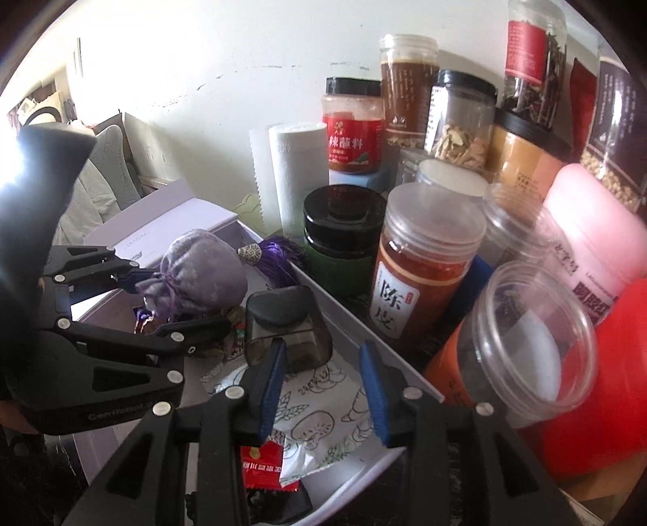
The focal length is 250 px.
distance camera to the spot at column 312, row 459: 11cm.
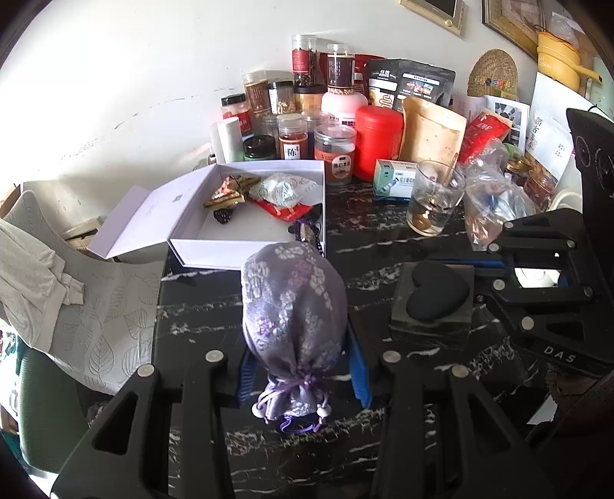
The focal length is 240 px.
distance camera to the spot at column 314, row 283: 9cm.
